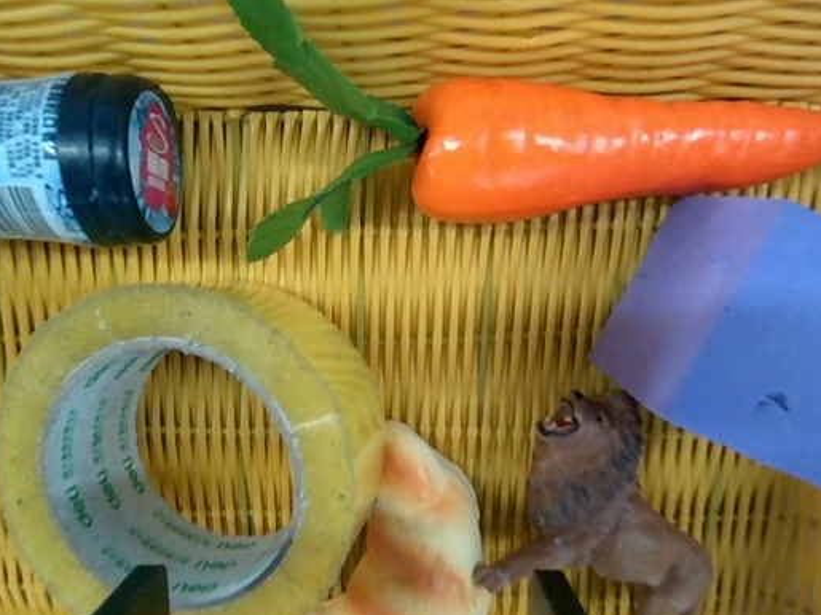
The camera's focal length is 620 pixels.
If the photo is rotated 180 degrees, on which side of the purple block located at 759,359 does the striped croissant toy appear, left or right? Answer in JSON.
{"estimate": "right"}
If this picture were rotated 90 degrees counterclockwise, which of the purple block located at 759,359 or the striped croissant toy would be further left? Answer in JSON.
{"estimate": "the purple block"}
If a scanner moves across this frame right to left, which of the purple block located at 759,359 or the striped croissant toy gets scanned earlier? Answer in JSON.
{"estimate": "the purple block"}
